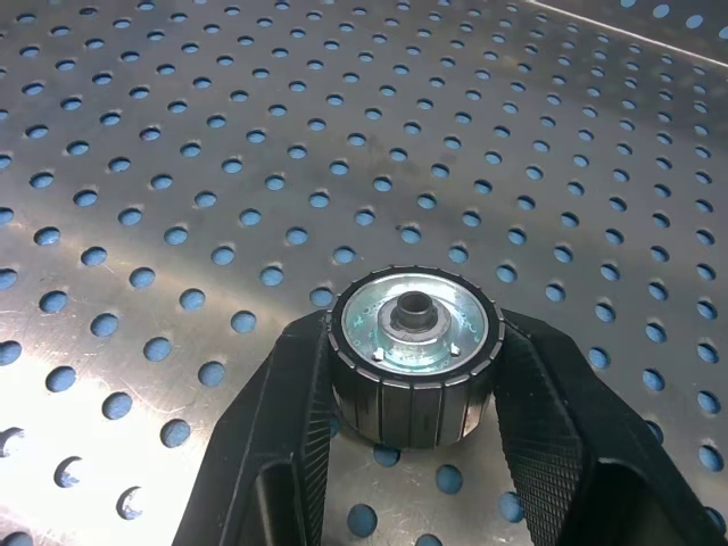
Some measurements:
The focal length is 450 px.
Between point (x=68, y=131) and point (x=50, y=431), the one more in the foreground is point (x=50, y=431).
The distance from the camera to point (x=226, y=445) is 61 millimeters.
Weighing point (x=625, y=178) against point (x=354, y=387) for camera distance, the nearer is point (x=354, y=387).
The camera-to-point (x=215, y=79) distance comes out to 177 millimeters.
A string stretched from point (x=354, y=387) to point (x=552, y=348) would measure 36 millimeters.
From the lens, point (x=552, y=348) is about 76 millimeters away.
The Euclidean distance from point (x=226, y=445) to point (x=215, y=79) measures 158 millimeters.
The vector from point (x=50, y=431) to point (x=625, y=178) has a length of 206 millimeters.
